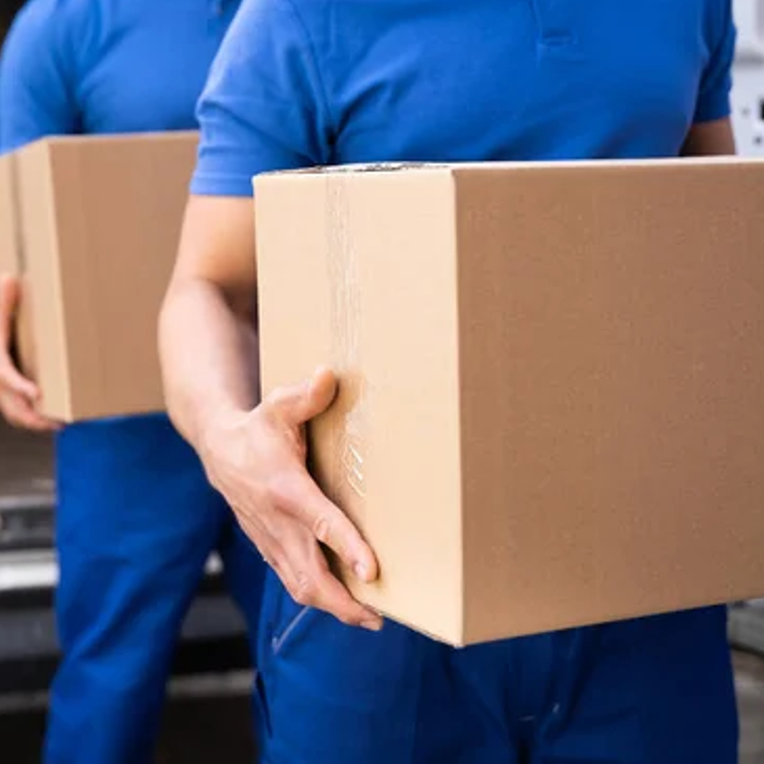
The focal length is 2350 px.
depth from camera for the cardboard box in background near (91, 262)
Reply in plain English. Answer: The depth of the cardboard box in background near (91, 262) is 2.63 meters.
